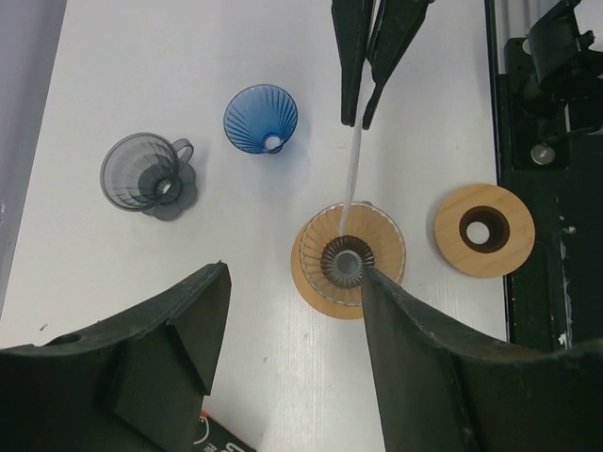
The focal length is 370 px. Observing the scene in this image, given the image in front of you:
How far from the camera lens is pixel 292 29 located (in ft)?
1.89

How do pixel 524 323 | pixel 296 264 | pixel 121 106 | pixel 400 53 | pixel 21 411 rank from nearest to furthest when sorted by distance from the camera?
pixel 21 411 < pixel 400 53 < pixel 296 264 < pixel 524 323 < pixel 121 106

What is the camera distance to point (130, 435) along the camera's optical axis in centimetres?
7.3

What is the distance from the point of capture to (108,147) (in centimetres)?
56.9

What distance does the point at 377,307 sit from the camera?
11.0 cm

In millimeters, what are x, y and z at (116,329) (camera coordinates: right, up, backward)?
(-41, -22, -80)

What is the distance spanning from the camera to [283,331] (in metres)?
0.48

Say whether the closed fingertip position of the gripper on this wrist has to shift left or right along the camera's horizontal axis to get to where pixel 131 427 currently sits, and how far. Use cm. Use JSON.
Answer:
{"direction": "left", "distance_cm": 2.9}

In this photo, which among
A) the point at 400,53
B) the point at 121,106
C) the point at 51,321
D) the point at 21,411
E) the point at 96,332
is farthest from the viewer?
the point at 121,106

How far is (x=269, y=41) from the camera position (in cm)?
57.6

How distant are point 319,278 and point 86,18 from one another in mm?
620

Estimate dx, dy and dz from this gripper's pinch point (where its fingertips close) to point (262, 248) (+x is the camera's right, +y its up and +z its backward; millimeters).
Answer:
(-55, -9, -359)

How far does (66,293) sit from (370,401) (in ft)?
1.47

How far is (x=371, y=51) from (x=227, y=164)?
38.4 cm

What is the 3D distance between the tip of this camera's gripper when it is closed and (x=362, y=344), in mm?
352

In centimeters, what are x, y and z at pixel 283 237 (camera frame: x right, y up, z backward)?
(-3.1, -1.1, -50.8)

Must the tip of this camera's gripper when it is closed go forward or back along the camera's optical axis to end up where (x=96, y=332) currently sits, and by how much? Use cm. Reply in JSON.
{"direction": "back", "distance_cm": 7.1}

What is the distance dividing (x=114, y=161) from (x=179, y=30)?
0.890 feet

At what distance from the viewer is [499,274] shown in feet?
1.45

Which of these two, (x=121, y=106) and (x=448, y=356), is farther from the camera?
(x=121, y=106)

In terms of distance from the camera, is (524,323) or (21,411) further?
(524,323)

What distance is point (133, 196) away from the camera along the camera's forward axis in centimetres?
49.3

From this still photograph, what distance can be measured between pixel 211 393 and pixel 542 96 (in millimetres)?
567

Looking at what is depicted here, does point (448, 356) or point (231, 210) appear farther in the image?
point (231, 210)

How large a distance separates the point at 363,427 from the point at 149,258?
363mm

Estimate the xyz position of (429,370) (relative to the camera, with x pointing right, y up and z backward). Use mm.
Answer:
(22, -26, -66)

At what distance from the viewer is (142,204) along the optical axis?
1.544 ft
